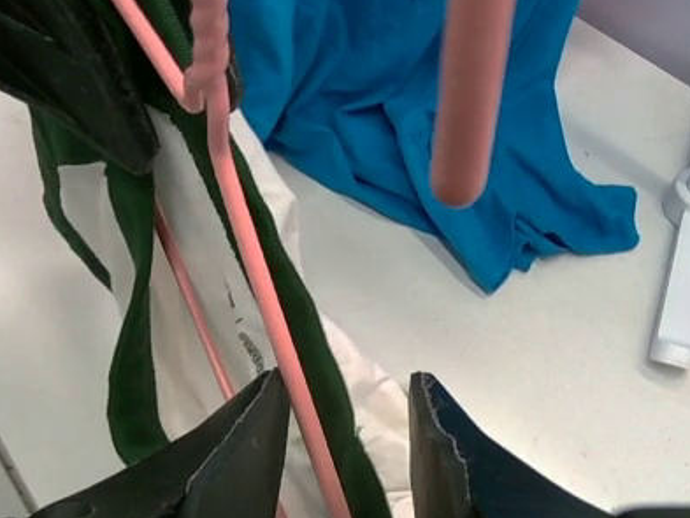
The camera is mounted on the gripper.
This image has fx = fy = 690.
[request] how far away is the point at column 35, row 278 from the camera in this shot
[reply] 54.0 centimetres
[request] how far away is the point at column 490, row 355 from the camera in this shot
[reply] 49.7 centimetres
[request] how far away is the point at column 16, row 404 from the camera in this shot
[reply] 46.9 centimetres
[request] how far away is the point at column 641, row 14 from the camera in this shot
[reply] 73.4 centimetres
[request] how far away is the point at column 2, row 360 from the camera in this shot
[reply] 49.2 centimetres
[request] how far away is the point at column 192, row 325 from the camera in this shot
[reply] 20.8 centimetres
